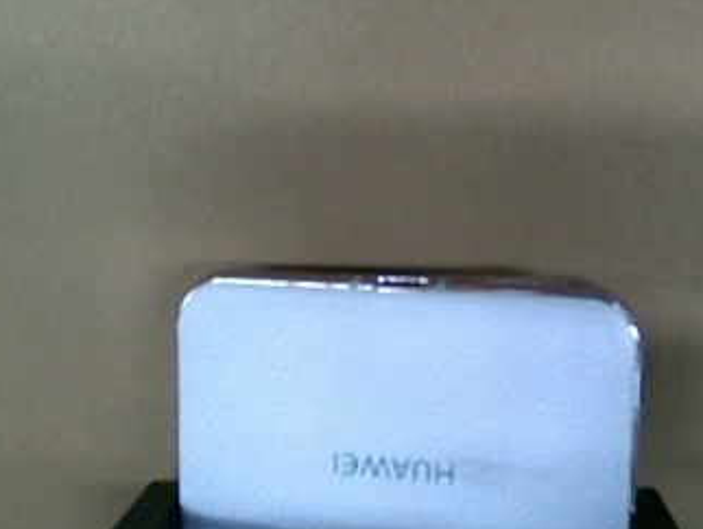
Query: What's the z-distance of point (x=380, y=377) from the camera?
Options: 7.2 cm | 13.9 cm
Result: 13.9 cm
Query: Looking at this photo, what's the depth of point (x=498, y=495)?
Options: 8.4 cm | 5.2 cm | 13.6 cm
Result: 13.6 cm
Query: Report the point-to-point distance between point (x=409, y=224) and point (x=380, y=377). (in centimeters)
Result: 3.0 cm
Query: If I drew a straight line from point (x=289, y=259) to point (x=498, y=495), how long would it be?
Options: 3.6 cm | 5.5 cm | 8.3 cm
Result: 5.5 cm
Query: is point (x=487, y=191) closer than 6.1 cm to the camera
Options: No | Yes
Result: No
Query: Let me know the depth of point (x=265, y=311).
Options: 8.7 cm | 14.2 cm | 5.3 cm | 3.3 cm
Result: 14.2 cm
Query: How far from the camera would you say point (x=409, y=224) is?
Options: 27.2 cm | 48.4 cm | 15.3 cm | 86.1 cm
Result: 15.3 cm
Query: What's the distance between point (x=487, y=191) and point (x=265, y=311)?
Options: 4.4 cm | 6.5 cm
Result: 4.4 cm
